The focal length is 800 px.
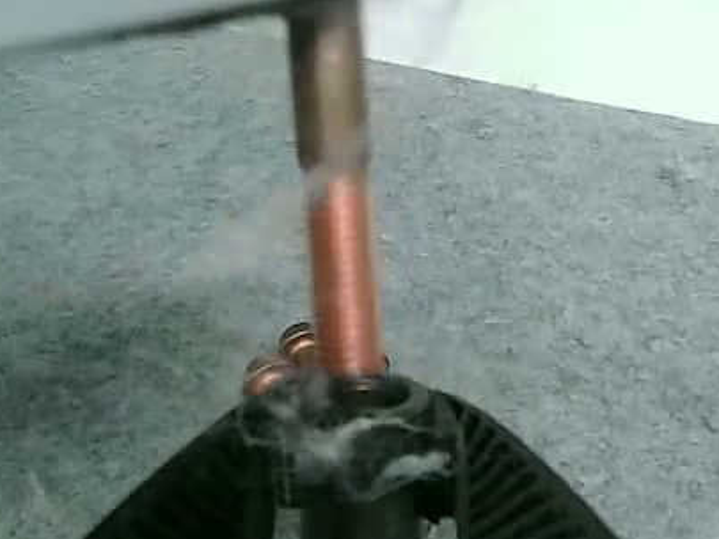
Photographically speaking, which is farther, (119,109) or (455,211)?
(119,109)

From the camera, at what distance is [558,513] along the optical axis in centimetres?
9.6

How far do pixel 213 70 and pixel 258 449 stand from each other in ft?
1.515

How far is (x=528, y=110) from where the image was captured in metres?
0.481

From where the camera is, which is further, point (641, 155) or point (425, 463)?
point (641, 155)

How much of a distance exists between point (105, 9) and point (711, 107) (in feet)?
1.473

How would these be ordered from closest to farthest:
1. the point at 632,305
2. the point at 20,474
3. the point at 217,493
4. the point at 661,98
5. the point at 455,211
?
1. the point at 217,493
2. the point at 20,474
3. the point at 632,305
4. the point at 455,211
5. the point at 661,98

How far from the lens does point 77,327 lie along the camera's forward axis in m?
0.314

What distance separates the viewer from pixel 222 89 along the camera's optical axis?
50.9cm

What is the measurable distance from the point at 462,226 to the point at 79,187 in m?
0.190

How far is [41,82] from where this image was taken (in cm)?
51.7

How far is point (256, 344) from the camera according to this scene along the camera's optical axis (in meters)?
0.305

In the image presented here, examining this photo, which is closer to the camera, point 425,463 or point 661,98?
point 425,463

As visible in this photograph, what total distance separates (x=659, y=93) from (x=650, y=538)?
1.010 feet

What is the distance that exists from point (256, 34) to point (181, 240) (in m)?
0.282

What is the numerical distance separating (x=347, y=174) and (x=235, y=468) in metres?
0.042

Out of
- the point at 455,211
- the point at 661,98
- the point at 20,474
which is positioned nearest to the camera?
the point at 20,474

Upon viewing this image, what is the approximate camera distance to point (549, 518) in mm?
95

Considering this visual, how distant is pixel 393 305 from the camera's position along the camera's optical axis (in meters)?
0.325

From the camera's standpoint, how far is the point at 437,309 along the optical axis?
32.3 centimetres

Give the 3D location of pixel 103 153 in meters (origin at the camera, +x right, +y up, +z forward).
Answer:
(-0.136, 0.062, 0.437)

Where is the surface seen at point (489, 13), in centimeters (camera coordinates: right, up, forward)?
(8.1, 16.0, 49.2)

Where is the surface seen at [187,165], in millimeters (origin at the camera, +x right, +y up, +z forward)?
(-90, 54, 424)
